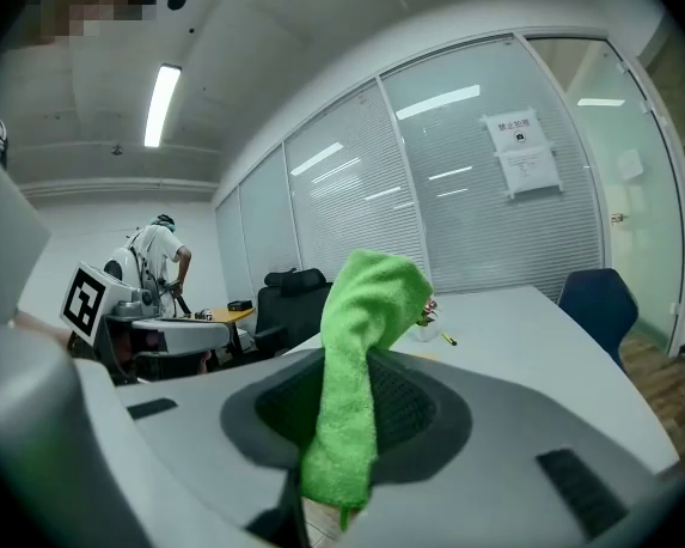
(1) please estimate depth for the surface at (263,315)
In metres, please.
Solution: 1.413 metres.
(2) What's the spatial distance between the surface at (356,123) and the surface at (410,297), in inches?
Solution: Roughly 58.2 inches in a straight line.
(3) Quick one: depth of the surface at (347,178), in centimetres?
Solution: 121.8 centimetres or so.
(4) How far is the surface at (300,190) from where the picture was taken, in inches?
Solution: Roughly 59.3 inches.
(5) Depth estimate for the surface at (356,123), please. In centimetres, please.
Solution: I'd estimate 108.0 centimetres.
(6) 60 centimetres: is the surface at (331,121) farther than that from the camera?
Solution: Yes
